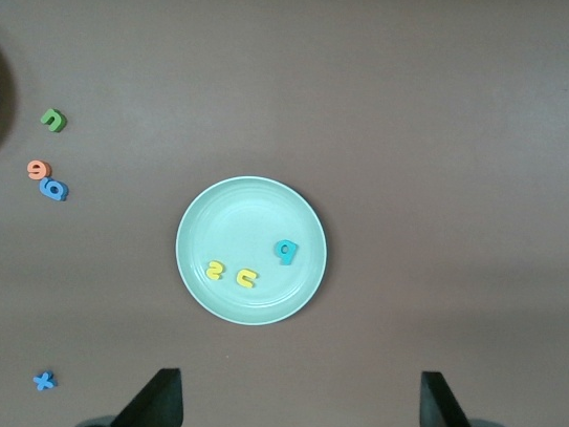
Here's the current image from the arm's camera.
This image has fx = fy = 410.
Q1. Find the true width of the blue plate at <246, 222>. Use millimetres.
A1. Approximately 199 mm.

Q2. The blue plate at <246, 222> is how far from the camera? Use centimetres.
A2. Looks like 54.5 cm.

